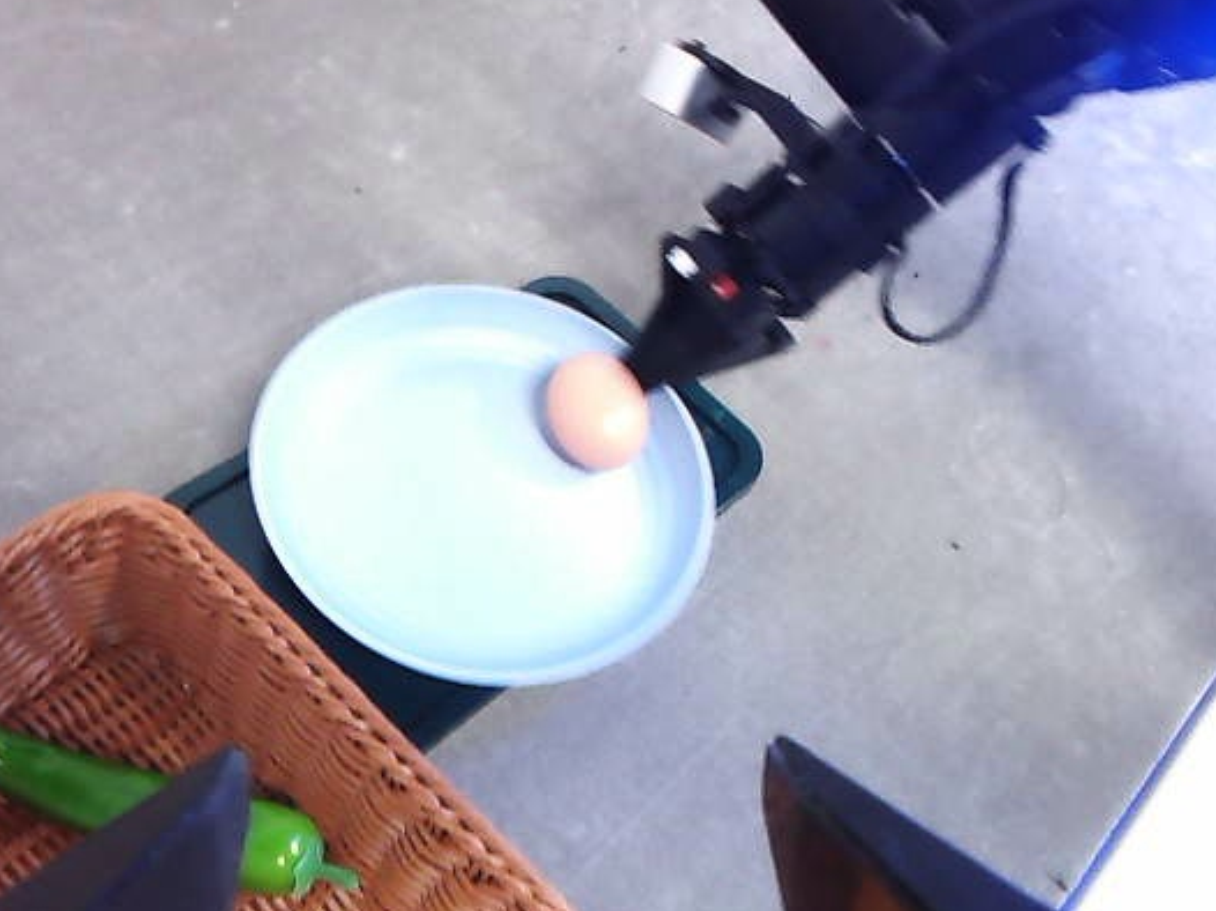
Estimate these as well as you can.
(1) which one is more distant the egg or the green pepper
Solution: The egg.
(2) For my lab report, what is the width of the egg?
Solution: 5.1 centimetres.
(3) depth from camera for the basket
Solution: 43.3 centimetres.
